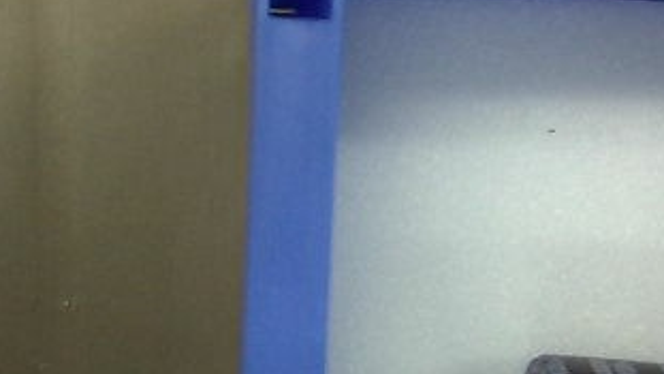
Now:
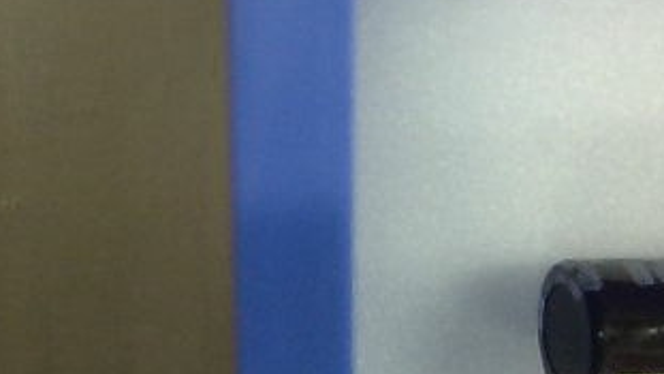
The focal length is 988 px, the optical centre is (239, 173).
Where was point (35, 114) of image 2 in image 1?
[95, 225]
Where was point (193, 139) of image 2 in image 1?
[231, 250]
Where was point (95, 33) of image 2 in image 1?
[149, 157]
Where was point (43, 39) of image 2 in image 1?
[105, 161]
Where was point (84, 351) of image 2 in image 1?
out of view
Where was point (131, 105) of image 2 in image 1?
[178, 219]
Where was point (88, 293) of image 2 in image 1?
out of view
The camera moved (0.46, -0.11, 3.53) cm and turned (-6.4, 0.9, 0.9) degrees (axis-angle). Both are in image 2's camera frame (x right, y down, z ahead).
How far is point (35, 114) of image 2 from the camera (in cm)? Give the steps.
In image 1: (95, 225)
Lens distortion: small
Without the rotation = (95, 225) rotated by (6.4, -0.9, -0.9) degrees = (79, 117)
Disparity in x = 79 − 35 = 44 px
Pixels from centre = 79 − 239 = -160 px
Depth = (focal length × move right − pixels from centre × move ahead) ÷ disparity = (988 × 0.46 − (-160) × 3.53) ÷ 44 = (454.48 − (-564.8)) ÷ 44 = 1019.28 ÷ 44 = 23.2 cm
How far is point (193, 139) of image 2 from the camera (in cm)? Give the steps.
In image 1: (231, 250)
Lens distortion: small
Without the rotation = (231, 250) rotated by (6.4, -0.9, -0.9) degrees = (216, 140)
Disparity in x = 216 − 193 = 23 px
Pixels from centre = 216 − 239 = -23 px
Depth = (focal length × move right − pixels from centre × move ahead) ÷ disparity = (988 × 0.46 − (-23) × 3.53) ÷ 23 = (454.48 − (-81.19)) ÷ 23 = 535.67 ÷ 23 = 23.3 cm
